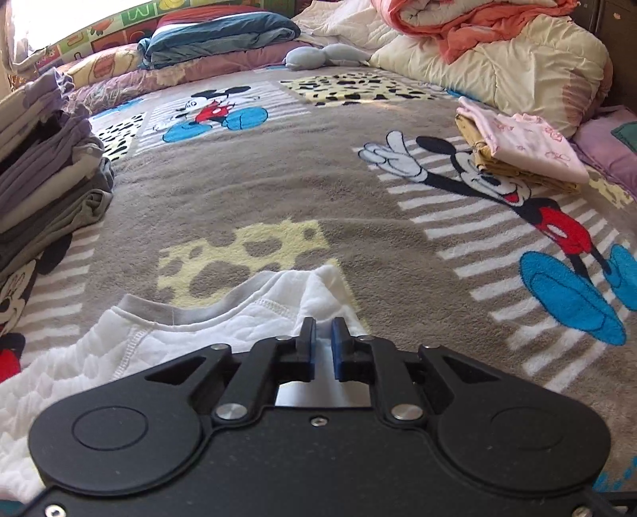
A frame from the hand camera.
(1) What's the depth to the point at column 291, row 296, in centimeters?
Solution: 18
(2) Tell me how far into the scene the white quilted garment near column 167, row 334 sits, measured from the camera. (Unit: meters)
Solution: 0.17
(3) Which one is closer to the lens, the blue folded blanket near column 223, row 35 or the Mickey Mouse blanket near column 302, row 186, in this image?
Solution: Mickey Mouse blanket
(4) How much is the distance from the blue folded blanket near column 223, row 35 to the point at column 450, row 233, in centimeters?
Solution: 104
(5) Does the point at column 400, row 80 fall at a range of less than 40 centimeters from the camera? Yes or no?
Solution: No
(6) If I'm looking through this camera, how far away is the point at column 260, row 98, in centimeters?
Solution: 54
